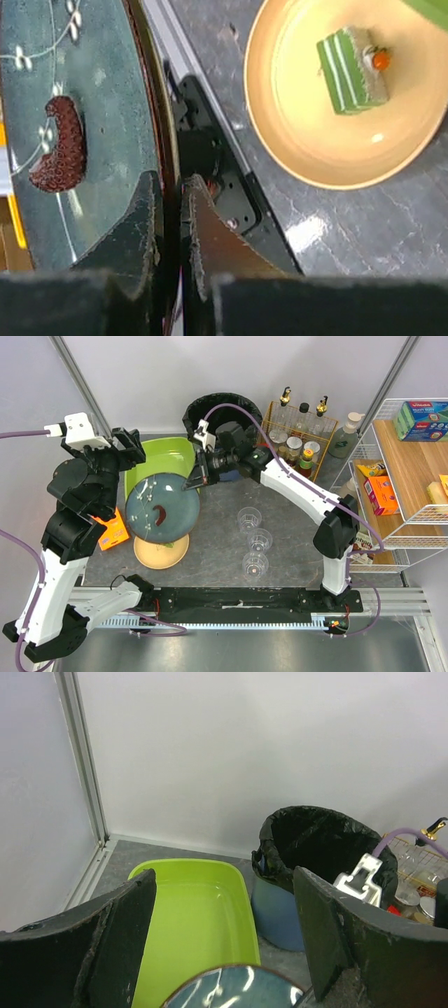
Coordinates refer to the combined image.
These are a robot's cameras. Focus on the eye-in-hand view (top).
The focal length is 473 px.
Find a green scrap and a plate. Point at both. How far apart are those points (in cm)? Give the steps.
Green scrap: pixel (351, 68), depth: about 36.8 cm
Plate: pixel (68, 77), depth: about 21.8 cm
Offset across the image: about 18.7 cm
Depth offset = 36.8 - 21.8 = 15.0 cm
Distance = sqrt(offset across the image^2 + depth offset^2) = sqrt(18.7^2 + 15.0^2) = 24.0 cm
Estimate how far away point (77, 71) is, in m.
0.207
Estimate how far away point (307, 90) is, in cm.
43.6
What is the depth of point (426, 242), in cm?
35.5
